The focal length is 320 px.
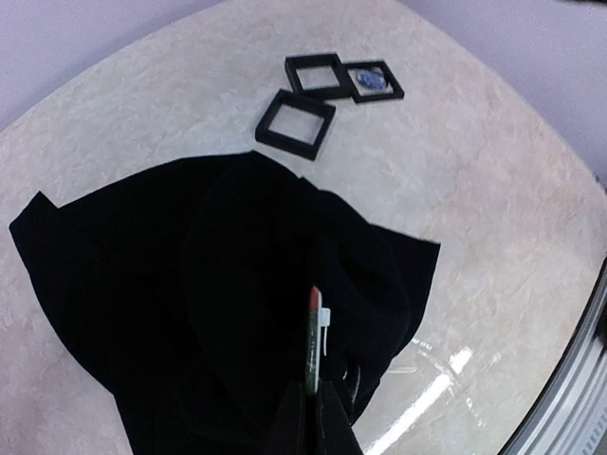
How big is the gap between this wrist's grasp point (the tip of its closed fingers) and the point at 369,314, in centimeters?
13.1

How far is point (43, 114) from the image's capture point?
1.132 ft

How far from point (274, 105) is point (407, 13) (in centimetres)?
35.6

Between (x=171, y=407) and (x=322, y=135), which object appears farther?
(x=322, y=135)

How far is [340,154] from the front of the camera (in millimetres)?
354

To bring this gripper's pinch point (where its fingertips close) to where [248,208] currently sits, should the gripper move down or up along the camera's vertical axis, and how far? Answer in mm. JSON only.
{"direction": "up", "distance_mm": 67}

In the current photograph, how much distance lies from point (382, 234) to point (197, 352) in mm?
203

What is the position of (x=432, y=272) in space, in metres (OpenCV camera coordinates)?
(0.128, 0.047, 0.310)

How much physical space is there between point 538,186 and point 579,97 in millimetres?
209

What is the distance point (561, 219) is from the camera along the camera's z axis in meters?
0.35

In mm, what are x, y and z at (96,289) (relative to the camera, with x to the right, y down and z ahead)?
(-188, 59, 260)

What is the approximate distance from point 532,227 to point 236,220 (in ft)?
1.14

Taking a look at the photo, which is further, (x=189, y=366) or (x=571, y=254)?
(x=571, y=254)

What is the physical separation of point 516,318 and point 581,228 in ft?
0.64

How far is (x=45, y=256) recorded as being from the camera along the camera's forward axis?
26.9 centimetres

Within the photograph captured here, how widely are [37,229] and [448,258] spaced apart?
0.44 meters

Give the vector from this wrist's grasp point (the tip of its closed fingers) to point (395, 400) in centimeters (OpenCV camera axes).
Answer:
(8.4, 10.6, 17.0)

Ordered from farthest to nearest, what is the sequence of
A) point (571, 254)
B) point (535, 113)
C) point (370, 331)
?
point (535, 113) → point (571, 254) → point (370, 331)

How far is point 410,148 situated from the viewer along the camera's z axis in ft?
1.21

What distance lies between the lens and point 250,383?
21.9cm

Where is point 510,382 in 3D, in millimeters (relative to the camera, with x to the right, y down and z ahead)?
(217, 165, 273)

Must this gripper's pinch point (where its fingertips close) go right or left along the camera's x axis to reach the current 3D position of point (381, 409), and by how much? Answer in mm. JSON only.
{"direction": "right", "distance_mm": 70}

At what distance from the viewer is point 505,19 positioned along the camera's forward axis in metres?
0.41

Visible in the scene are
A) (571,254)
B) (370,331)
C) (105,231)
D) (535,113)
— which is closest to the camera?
(370,331)

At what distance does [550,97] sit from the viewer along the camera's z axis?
1.399ft

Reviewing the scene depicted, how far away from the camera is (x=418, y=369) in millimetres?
275

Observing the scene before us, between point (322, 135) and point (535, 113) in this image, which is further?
point (535, 113)
